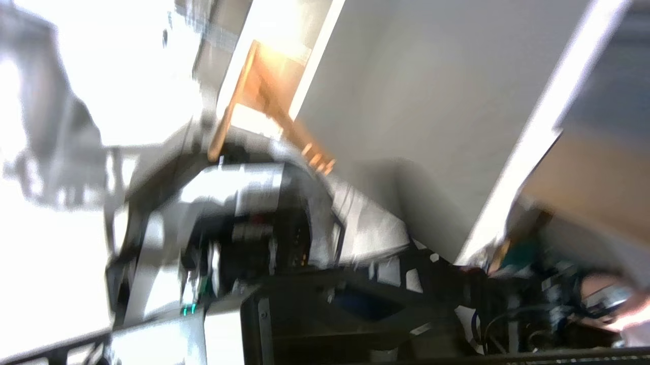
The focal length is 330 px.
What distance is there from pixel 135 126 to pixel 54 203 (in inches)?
9.63

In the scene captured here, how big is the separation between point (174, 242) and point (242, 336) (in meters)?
0.288

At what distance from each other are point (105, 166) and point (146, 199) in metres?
0.120

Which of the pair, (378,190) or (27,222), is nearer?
(378,190)

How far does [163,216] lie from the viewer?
0.633 m

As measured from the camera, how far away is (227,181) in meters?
0.696

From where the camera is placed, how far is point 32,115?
0.684m

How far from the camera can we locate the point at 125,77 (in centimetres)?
73.6

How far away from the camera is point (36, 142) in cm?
70.3

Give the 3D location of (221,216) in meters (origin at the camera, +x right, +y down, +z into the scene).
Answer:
(-0.215, 0.059, 0.690)

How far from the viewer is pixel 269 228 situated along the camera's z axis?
769 mm

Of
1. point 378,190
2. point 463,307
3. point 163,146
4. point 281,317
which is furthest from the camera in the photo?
point 163,146

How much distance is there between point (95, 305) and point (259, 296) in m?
0.626

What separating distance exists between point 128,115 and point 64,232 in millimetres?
311

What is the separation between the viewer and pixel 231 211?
70.0cm

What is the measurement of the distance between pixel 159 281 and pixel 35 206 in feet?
1.133

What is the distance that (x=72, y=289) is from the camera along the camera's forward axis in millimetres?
807

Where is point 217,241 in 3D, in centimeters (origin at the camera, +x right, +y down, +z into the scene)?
(-23.3, 11.4, 72.2)

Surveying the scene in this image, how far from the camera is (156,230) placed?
0.639 meters

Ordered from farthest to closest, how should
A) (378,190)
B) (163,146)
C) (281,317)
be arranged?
(163,146)
(281,317)
(378,190)

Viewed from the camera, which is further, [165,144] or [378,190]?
[165,144]

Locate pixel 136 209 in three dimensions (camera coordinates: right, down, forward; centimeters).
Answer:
(-46.9, 5.1, 82.2)
